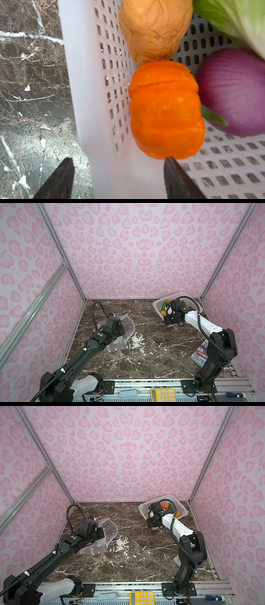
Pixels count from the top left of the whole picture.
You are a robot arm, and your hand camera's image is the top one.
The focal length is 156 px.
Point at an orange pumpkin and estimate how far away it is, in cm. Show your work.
Location: (165, 111)
Endpoints: (130, 115), (201, 105)
Apparent size = sqrt((201 - 130)^2 + (115 - 105)^2) = 72 px
Actual size ≈ 4.9 cm
Depth = focal length * actual size / apparent size = 156 * 4.9 / 72 = 10.6 cm
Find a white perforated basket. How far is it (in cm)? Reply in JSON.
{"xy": [79, 58], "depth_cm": 8.7}
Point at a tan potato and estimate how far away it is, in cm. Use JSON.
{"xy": [157, 12], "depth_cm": 10.8}
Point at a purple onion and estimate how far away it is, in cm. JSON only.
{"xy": [240, 94], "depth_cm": 11.8}
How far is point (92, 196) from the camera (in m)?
0.199
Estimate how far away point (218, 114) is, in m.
0.123
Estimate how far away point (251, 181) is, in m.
0.113
